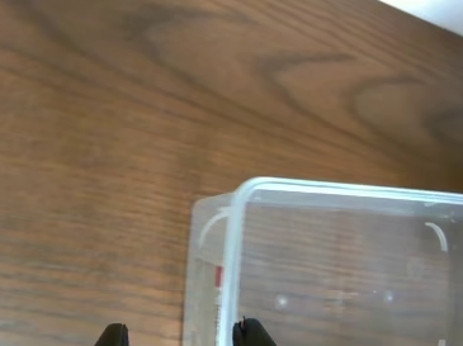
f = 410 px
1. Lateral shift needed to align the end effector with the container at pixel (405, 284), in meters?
0.197 m right, approximately.
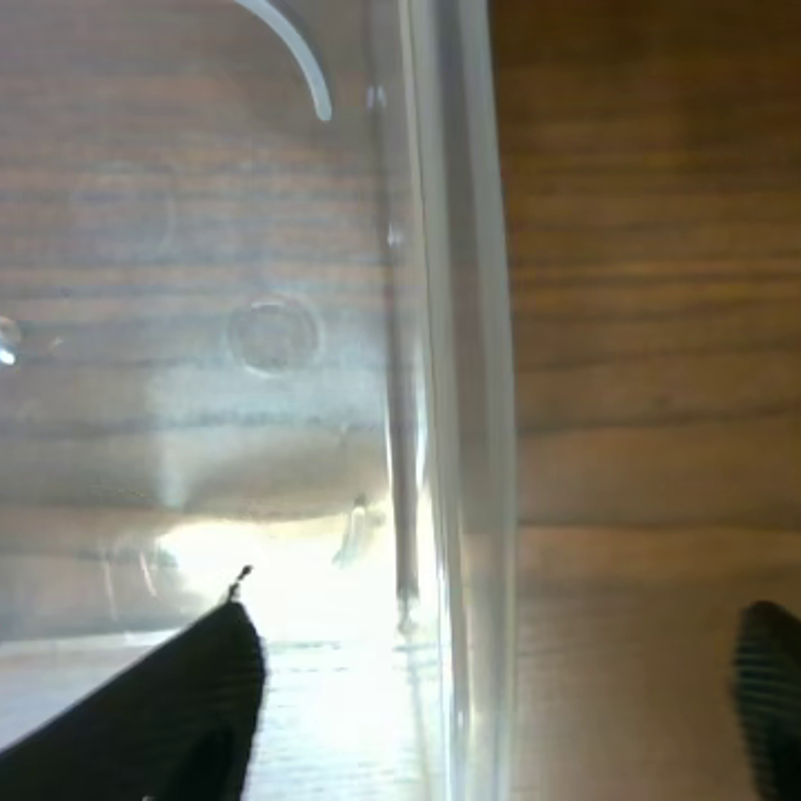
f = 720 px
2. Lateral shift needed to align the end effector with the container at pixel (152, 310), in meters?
0.077 m left, approximately.
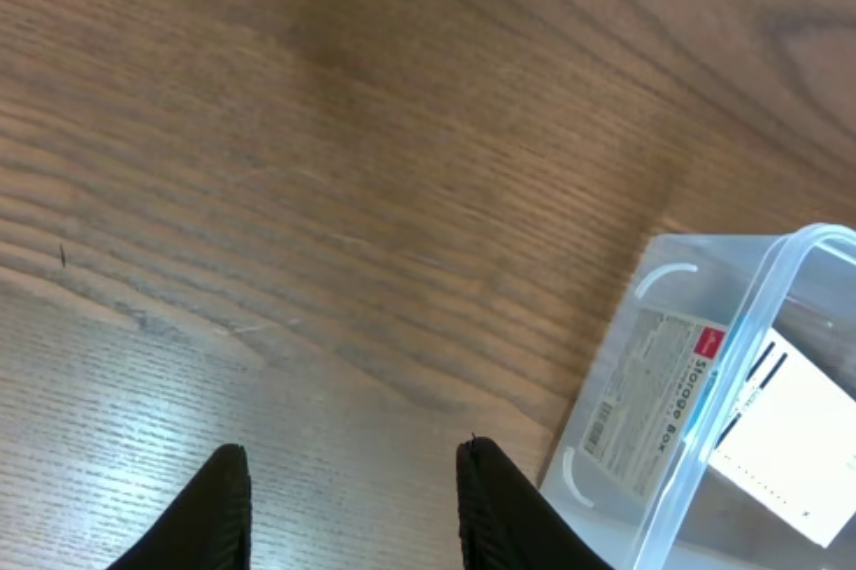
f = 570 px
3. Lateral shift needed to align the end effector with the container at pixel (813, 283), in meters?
0.254 m right, approximately.
